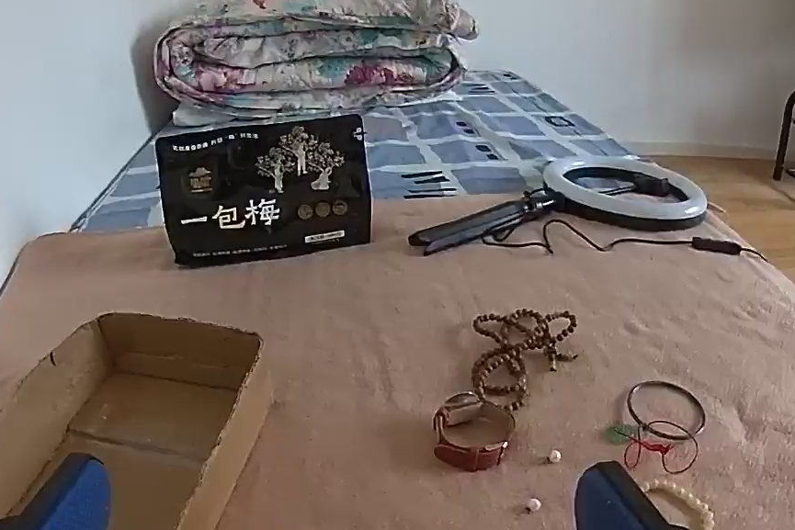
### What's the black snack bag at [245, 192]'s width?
Approximately 15.1 centimeters

